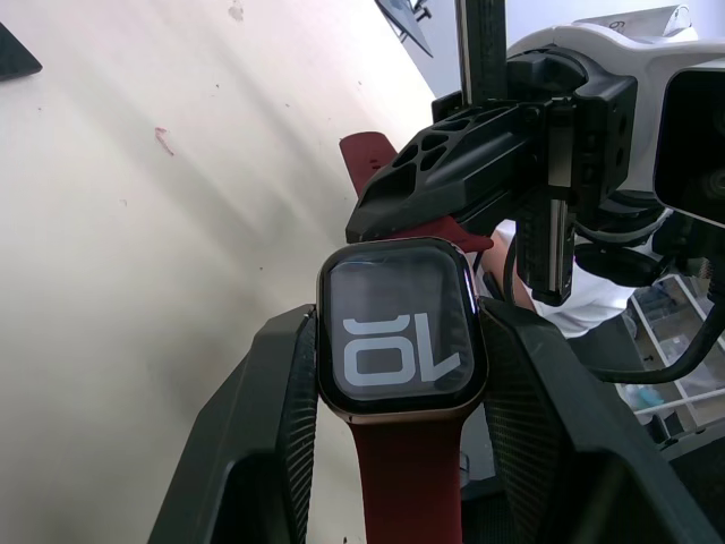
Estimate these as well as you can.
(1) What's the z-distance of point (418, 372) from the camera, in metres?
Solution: 0.085m.
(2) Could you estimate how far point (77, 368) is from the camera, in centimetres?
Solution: 11.8cm.
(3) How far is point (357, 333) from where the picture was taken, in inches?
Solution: 3.6in.
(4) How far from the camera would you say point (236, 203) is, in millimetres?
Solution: 201mm.
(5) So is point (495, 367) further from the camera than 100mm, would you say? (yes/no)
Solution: No.
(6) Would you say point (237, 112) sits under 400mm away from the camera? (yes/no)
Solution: Yes.
